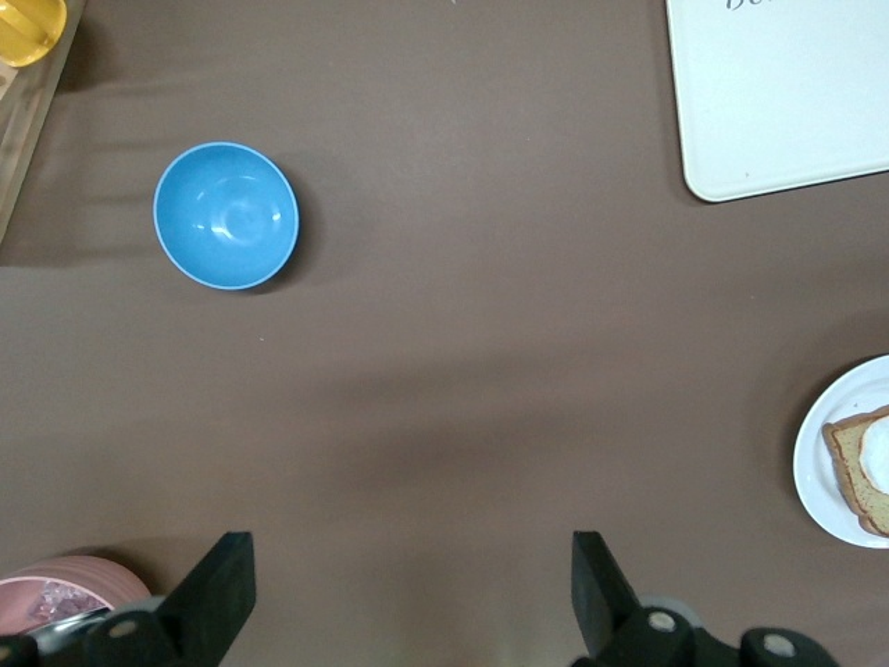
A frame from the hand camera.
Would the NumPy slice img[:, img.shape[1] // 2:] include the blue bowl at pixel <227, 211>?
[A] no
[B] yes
A
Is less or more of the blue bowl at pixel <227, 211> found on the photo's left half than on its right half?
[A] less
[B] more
B
